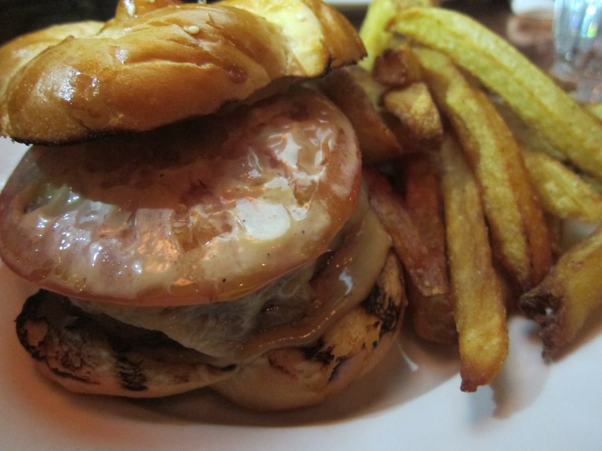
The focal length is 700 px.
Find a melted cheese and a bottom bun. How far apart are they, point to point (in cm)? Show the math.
Melted cheese: at (273, 302), depth ~ 18.7 cm
Bottom bun: at (184, 370), depth ~ 18.6 cm
Gap in the image plane ~ 2.9 cm
Depth gap = 18.7 - 18.6 = 0.1 cm
Distance = sqrt(gap in the image plane**2 + depth gap**2) = sqrt(2.9**2 + 0.1**2) = 2.9 cm
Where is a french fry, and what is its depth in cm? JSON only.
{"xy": [472, 273], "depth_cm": 19.5}
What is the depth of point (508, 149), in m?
0.203
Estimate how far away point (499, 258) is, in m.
0.202
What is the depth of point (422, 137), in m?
0.209
